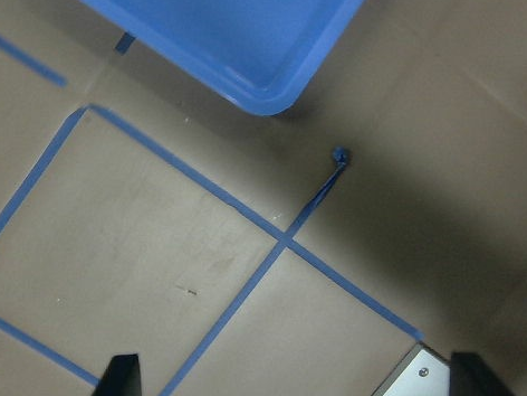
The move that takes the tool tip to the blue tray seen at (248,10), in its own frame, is 2.4 cm to the left, 17.4 cm up and 35.5 cm forward.
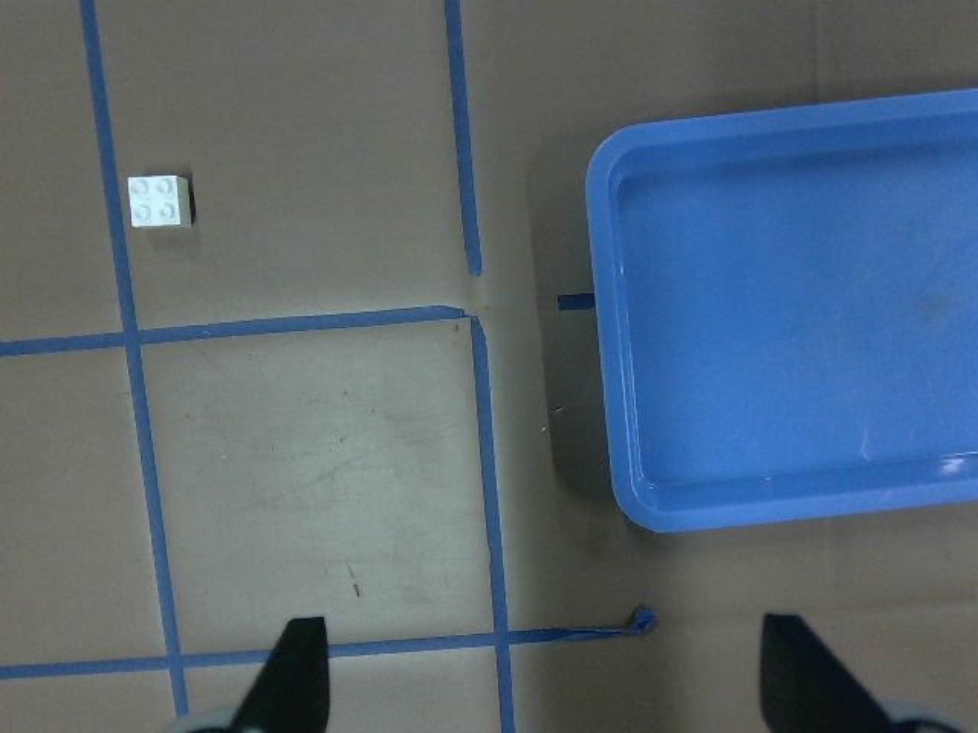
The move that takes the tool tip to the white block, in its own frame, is 23.8 cm to the left, 13.6 cm up and 32.7 cm forward.
